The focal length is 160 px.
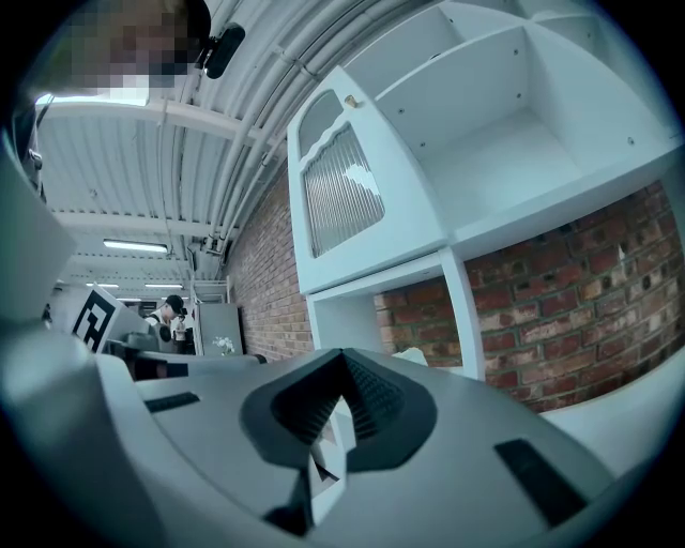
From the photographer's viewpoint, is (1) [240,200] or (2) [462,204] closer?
(2) [462,204]

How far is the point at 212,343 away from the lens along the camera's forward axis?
1586 mm

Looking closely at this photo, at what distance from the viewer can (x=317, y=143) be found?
33.3cm

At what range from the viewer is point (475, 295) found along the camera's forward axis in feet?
1.203

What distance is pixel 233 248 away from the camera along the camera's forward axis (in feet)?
8.180

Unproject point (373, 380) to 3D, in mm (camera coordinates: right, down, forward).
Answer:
(15, 55, 71)

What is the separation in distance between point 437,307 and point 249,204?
217.9 cm

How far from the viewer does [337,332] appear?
0.360 metres

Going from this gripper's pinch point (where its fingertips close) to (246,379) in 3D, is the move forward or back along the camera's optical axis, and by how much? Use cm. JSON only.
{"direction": "back", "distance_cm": 5.0}

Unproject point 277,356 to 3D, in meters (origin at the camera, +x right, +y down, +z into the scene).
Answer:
(-0.523, 0.704, 1.176)

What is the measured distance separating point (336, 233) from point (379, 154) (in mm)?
149

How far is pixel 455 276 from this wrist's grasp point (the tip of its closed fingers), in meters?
0.148

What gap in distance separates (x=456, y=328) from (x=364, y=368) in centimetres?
46.5

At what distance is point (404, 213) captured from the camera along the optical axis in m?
0.187

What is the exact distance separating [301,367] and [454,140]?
0.583 m

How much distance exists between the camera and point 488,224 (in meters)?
0.134

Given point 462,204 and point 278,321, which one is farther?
point 278,321

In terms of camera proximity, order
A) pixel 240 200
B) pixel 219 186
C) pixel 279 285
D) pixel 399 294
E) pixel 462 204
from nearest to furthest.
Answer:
pixel 462 204
pixel 399 294
pixel 279 285
pixel 219 186
pixel 240 200

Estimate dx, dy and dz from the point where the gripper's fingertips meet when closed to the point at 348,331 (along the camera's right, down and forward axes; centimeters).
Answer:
(2.3, 9.7, 27.8)

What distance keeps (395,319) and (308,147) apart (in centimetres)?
60.0

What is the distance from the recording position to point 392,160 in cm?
19.6

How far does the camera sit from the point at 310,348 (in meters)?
0.867

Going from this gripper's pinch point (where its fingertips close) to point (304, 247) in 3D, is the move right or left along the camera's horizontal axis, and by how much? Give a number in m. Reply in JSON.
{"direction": "left", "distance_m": 0.075}

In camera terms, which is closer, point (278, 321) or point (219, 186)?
point (278, 321)

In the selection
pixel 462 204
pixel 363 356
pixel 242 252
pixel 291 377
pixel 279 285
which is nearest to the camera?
pixel 291 377

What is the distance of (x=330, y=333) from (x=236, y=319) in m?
2.168

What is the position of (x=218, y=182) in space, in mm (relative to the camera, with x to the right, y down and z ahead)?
(-1577, -1132, 1624)
